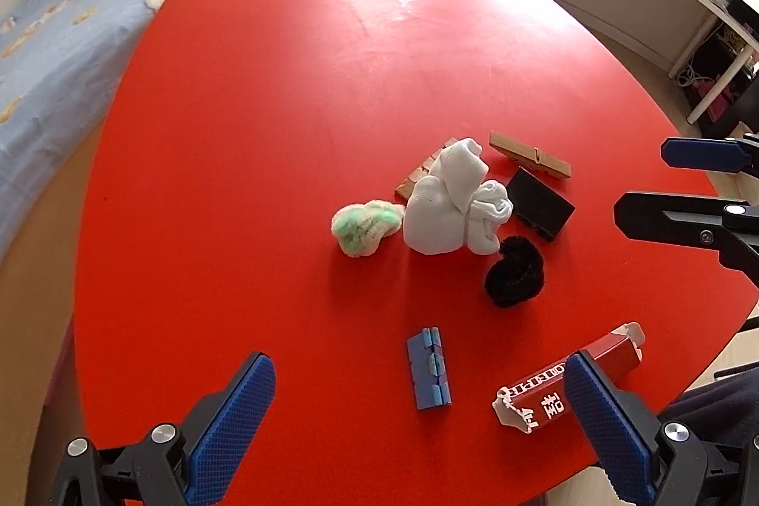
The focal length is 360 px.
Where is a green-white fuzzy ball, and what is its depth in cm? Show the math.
Position in the image: (365, 227)
Endpoints: (364, 203), (374, 252)
Size in pixels = sqrt((374 - 364)^2 + (252 - 203)^2) = 50 px
Physical size ≈ 2.3 cm
Distance = focal length * physical size / size in pixels = 360 * 2.3 / 50 = 16.6 cm
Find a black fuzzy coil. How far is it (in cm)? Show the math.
Position in the image: (515, 272)
Endpoints: (501, 308), (532, 243)
Size in pixels = sqrt((532 - 501)^2 + (308 - 243)^2) = 72 px
Physical size ≈ 3.5 cm
Distance = focal length * physical size / size in pixels = 360 * 3.5 / 72 = 17.5 cm
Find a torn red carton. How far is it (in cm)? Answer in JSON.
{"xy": [541, 396], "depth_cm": 14.1}
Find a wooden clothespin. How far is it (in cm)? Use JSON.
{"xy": [529, 155], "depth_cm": 21.4}
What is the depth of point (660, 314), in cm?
19.0
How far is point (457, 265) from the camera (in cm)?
17.9
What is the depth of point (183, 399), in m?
0.12
